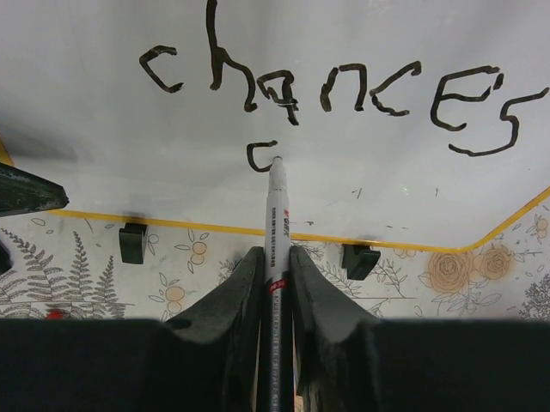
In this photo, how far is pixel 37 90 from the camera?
15.2cm

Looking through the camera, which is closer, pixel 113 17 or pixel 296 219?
pixel 113 17

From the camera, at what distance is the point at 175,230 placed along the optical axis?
0.841ft

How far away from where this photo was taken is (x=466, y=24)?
13.2cm

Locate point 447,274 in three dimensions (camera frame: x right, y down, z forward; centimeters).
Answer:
(13.8, 5.5, 29.3)

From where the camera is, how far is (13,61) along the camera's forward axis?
14.1cm

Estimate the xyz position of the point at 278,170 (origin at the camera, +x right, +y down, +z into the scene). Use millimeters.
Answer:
(1, -16, 173)

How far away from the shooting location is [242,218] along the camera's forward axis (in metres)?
0.233

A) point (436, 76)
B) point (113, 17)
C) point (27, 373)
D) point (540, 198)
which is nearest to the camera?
point (27, 373)

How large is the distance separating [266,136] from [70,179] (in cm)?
11.0

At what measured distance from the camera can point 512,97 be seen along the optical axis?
0.516 feet

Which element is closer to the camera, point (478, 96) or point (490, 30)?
point (490, 30)

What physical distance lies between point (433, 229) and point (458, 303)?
0.307 ft

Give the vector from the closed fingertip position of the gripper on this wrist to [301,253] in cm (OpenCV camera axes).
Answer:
(0.8, -0.3, -1.5)

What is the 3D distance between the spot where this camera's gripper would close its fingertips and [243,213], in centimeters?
8.3

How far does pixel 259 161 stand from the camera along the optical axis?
18.9 centimetres

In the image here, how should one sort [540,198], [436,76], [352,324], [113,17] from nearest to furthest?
[352,324]
[113,17]
[436,76]
[540,198]

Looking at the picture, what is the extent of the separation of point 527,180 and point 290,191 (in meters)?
0.132

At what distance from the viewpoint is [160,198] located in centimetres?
21.4

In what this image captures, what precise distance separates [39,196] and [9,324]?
0.484 feet

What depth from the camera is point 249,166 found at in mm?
192

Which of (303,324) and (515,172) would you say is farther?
(515,172)

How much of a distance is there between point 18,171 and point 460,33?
18.1 cm

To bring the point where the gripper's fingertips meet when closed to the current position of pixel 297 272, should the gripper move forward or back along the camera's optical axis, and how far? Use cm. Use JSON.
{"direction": "back", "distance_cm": 3.6}

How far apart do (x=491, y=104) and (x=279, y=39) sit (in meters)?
0.098

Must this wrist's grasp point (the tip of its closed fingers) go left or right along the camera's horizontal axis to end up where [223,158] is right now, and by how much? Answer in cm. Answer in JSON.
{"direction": "left", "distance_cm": 2.7}

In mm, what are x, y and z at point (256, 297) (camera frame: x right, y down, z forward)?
(-5, 25, 99)
